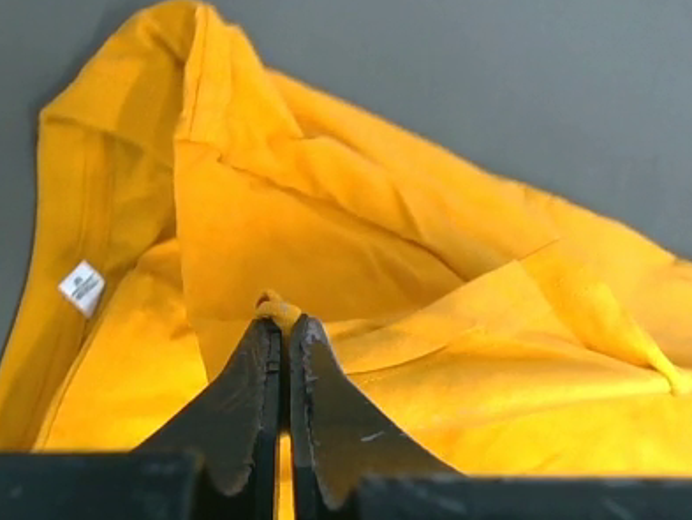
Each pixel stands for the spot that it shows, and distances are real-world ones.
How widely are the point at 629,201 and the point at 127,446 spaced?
288 mm

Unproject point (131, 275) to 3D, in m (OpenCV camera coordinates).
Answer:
(-0.083, 0.006, 0.259)

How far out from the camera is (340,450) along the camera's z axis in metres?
0.079

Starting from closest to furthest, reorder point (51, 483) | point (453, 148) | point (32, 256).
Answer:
point (51, 483), point (32, 256), point (453, 148)

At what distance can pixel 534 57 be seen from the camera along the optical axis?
354 mm

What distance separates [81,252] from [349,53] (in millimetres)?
146

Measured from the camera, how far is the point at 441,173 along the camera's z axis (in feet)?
1.059

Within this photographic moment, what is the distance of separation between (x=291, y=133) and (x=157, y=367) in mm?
106

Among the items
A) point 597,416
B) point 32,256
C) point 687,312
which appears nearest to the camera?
point 32,256

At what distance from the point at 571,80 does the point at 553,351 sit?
145 millimetres

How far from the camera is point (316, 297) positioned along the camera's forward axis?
11.11 inches

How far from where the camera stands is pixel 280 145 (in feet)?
0.900

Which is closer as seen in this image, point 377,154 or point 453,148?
point 377,154

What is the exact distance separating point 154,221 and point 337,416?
7.67 inches

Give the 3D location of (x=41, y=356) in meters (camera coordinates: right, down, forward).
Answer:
(-0.115, 0.037, 0.250)

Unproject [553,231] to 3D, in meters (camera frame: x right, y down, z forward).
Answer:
(0.103, -0.014, 0.354)

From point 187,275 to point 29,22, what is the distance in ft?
0.378

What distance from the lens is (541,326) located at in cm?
31.2

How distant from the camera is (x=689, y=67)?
15.87 inches

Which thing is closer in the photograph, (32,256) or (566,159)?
(32,256)

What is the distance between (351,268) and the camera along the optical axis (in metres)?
0.291

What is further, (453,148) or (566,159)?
(566,159)

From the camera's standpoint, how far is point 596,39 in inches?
14.64
